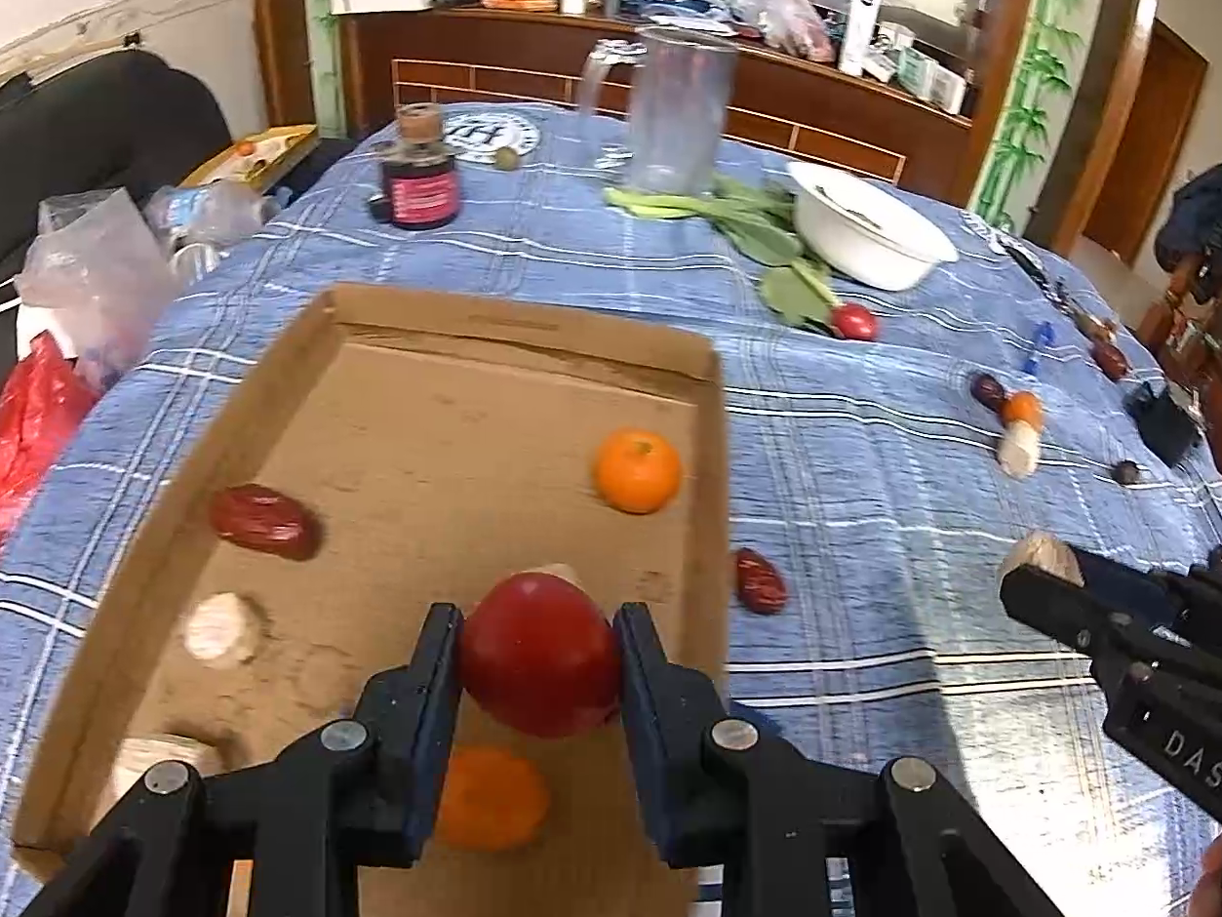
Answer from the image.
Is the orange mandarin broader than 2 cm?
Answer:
Yes
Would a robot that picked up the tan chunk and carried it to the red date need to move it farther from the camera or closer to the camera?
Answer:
Farther
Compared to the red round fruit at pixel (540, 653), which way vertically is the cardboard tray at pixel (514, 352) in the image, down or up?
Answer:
Up
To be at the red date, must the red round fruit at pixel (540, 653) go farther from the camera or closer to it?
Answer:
Farther
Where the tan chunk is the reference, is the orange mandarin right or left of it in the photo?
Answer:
Left
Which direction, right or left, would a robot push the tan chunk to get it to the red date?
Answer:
Left
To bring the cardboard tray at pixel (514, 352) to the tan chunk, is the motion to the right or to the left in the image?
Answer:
Right
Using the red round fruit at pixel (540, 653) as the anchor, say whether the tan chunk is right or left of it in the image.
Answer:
Right
